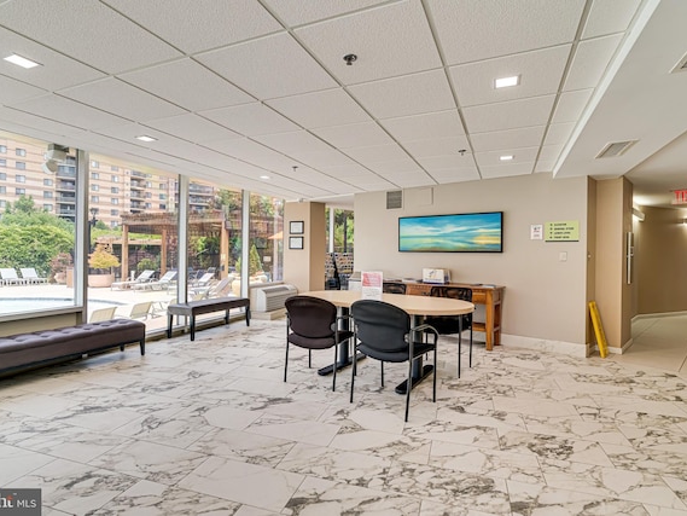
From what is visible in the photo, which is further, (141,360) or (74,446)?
(141,360)

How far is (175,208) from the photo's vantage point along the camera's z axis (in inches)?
247

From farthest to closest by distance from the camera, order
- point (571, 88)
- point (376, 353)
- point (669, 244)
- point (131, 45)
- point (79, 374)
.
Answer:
1. point (669, 244)
2. point (79, 374)
3. point (376, 353)
4. point (571, 88)
5. point (131, 45)

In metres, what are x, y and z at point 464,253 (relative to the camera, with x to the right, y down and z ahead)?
(2.02, -0.08, 6.08)

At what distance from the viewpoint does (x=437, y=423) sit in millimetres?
3022

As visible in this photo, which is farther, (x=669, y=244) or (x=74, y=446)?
(x=669, y=244)

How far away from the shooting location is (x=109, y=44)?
7.27ft

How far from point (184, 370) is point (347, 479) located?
2.84 meters

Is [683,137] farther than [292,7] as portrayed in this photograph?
Yes

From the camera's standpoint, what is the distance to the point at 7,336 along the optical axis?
405 cm

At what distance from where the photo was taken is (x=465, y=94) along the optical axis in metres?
2.83

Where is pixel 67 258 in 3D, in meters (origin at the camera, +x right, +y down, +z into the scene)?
(-3.62, 0.00, 4.77)

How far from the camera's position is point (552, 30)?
6.63 feet

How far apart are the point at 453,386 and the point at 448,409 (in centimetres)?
62

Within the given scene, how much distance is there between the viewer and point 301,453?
2.54 m

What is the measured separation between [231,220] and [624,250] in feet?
22.3

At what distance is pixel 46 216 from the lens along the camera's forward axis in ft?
15.0

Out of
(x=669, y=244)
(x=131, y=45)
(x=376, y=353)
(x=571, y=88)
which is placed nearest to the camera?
(x=131, y=45)

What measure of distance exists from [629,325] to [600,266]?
4.48 feet

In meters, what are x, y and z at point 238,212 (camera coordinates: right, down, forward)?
(-2.21, -0.97, 7.67)

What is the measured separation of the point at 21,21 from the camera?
201 centimetres

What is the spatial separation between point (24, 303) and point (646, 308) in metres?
11.3

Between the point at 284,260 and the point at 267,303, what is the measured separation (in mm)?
1475
